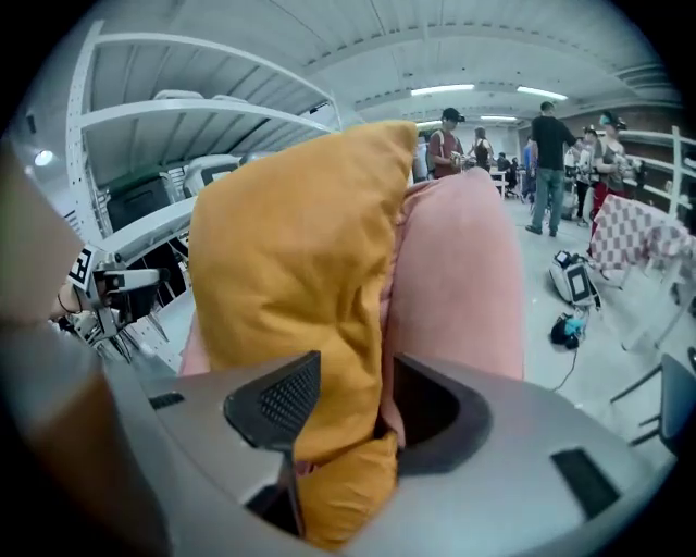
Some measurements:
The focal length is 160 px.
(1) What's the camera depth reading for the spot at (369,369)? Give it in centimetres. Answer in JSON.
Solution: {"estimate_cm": 12.7}
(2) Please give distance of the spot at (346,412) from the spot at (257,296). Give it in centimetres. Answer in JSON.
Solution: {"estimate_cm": 13.3}
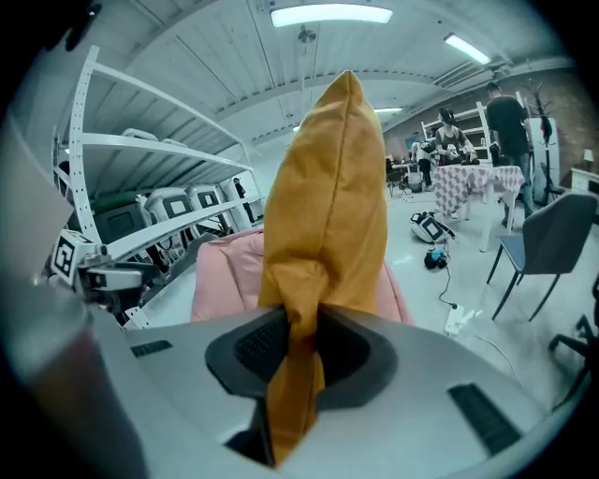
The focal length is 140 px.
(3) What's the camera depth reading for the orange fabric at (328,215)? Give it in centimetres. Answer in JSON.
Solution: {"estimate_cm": 9.8}
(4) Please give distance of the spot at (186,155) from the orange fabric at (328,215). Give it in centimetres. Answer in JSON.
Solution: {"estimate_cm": 109.2}
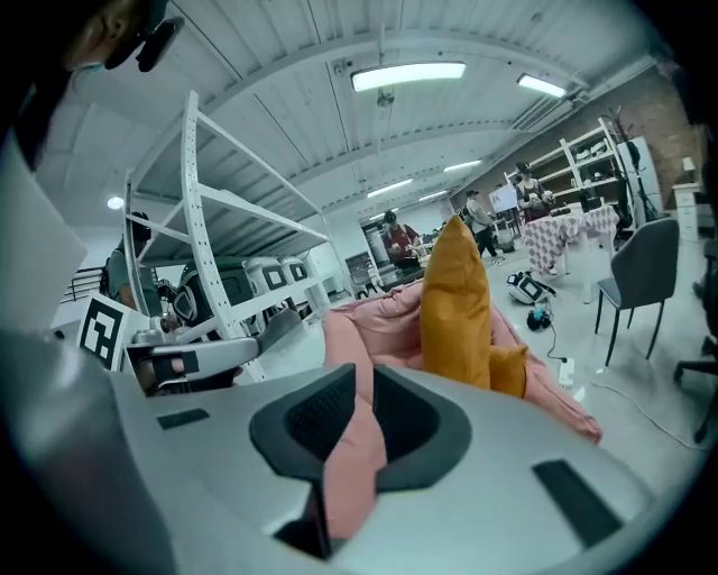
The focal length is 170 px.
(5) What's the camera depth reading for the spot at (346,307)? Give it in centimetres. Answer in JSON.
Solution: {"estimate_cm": 72.4}
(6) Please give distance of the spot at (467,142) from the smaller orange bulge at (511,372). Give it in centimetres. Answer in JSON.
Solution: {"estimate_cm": 495.0}
